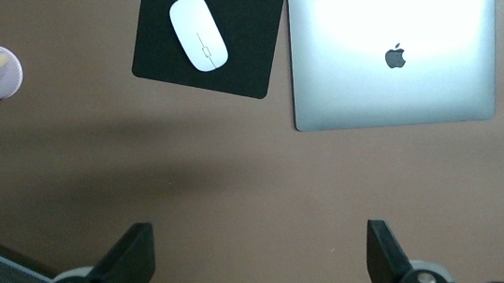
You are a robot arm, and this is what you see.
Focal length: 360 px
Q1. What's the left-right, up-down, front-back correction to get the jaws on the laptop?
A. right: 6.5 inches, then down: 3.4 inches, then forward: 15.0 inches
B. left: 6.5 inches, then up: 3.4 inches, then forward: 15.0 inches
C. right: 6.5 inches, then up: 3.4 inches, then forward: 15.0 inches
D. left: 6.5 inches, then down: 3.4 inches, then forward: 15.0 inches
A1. C. right: 6.5 inches, then up: 3.4 inches, then forward: 15.0 inches

